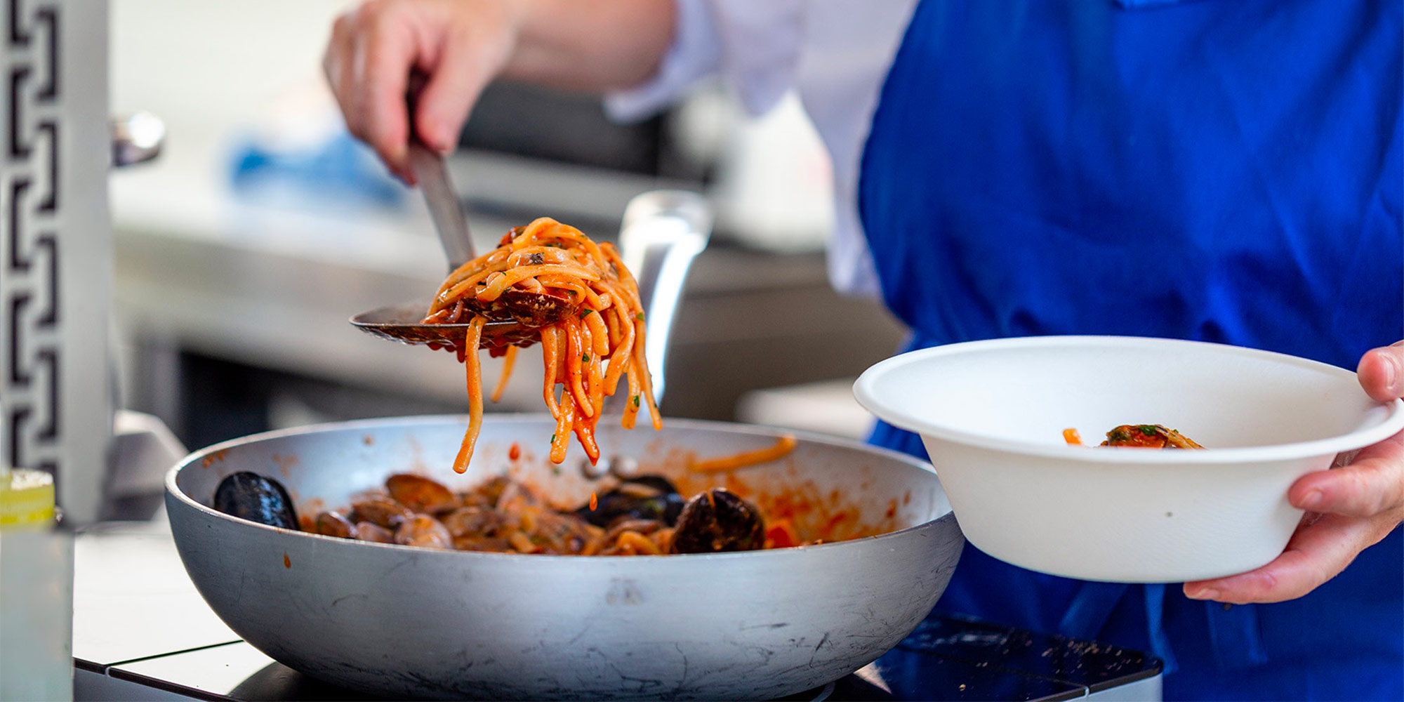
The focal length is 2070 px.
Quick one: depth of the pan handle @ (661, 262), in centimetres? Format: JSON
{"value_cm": 93.4}
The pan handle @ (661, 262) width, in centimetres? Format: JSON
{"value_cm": 3.2}
